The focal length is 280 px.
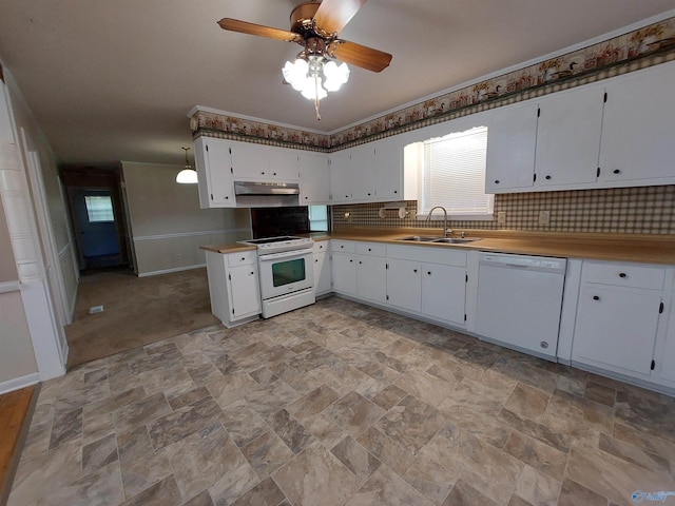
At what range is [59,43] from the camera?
186 centimetres

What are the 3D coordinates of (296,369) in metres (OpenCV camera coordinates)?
(-0.33, 0.95, 2.28)

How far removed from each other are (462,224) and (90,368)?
388 centimetres

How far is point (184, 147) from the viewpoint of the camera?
471 cm

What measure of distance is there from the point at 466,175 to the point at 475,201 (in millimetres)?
313

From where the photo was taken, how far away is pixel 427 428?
1.63 meters

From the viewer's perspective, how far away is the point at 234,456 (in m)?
1.49

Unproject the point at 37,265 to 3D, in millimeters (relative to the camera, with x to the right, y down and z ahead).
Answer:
(-2330, 94, 2162)

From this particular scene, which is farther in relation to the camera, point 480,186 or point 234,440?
point 480,186

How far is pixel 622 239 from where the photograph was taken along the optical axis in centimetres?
222

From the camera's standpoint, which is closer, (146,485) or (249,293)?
(146,485)

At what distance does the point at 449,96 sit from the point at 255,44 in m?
2.03

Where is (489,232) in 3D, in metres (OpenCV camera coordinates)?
(1.61, -0.22, 2.95)

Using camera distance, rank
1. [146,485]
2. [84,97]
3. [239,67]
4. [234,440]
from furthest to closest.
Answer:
[84,97] > [239,67] > [234,440] > [146,485]

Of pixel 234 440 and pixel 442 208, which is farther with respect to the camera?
pixel 442 208

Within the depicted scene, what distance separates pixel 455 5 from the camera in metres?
1.67

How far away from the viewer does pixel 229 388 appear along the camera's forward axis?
6.77 feet

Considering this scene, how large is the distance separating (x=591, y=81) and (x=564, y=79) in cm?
18

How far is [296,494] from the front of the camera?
1282 mm

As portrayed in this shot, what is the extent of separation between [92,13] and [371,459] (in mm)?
2928

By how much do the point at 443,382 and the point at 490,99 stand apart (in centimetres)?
257

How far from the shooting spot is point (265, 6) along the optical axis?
164cm

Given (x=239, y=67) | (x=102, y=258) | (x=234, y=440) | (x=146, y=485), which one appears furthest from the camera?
(x=102, y=258)
